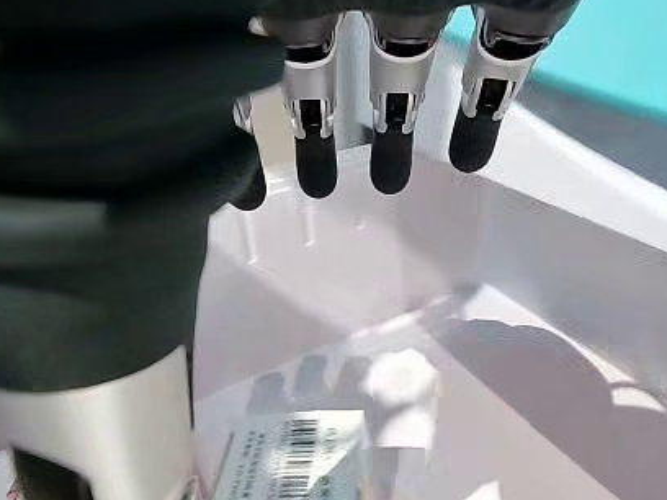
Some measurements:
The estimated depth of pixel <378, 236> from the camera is 24.3 cm.
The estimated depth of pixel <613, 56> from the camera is 13.5 cm.
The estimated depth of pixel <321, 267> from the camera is 23.6 cm.
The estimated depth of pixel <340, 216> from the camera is 23.2 cm.
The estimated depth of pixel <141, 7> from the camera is 4.7 cm.
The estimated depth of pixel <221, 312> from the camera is 22.3 cm.
